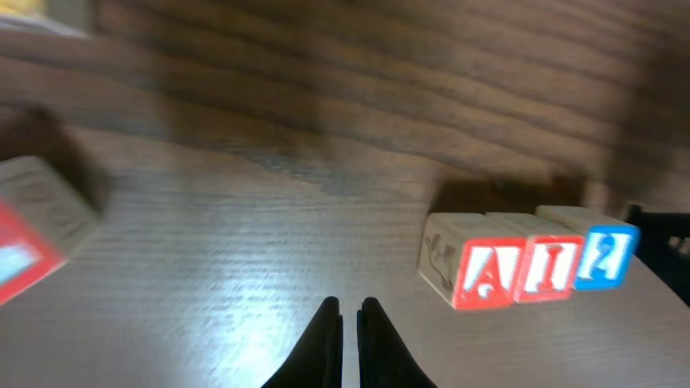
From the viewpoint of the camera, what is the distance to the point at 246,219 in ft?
0.44

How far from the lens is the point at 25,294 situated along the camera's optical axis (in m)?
0.12

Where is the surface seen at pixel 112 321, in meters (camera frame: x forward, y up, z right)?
(0.129, -0.047, -0.087)

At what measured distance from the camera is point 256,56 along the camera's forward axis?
0.12m

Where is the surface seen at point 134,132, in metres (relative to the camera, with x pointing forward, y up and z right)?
(0.114, 0.020, -0.070)

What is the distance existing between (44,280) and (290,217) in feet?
0.28

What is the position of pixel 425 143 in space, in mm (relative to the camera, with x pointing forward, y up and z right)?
(146, 21, 32)

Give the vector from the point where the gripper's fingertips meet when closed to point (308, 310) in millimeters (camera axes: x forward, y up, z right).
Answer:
(57, -17, -16)

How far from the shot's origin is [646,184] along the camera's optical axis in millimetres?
193

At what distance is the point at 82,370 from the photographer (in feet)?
0.43

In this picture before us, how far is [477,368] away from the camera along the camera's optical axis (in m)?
0.19

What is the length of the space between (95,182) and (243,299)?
0.07 m

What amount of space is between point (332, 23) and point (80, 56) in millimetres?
80

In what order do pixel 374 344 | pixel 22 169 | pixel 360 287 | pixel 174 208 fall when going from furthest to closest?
pixel 360 287
pixel 174 208
pixel 22 169
pixel 374 344

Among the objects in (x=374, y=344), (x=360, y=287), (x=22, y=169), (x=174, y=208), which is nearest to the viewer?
(x=374, y=344)

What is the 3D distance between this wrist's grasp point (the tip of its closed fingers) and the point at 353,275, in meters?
0.06

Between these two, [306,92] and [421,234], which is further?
[421,234]

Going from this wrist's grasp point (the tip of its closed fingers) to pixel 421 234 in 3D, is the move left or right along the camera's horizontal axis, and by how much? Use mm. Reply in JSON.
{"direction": "right", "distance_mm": 34}

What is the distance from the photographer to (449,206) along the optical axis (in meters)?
0.16

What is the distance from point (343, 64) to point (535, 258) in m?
0.11

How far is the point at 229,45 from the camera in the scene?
0.12m

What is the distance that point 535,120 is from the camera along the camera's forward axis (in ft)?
0.52

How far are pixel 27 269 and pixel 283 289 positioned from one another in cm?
8.2

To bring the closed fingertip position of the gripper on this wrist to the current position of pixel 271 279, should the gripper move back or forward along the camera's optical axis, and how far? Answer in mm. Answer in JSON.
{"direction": "forward", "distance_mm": 47}

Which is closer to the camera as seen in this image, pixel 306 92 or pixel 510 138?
pixel 306 92

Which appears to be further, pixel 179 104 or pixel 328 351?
pixel 179 104

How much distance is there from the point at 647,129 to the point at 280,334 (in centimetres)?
21.1
